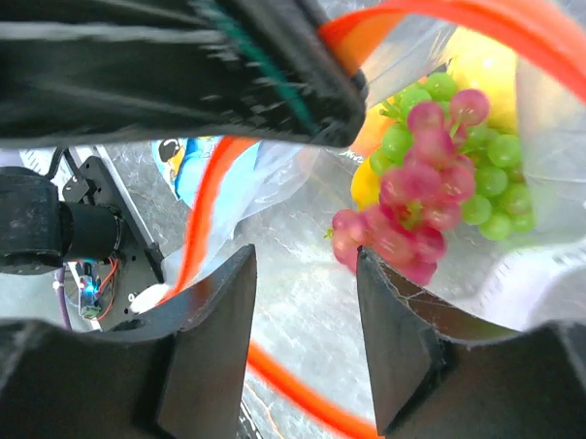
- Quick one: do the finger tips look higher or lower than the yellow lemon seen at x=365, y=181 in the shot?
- In the shot, the finger tips appear lower than the yellow lemon seen at x=365, y=181.
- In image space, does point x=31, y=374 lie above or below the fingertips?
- In the photo, point x=31, y=374 is below the fingertips.
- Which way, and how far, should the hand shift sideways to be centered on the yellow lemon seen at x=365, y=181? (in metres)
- Should be 0.04m right.
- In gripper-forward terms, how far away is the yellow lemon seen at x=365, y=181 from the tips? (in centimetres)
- Looks like 9cm.
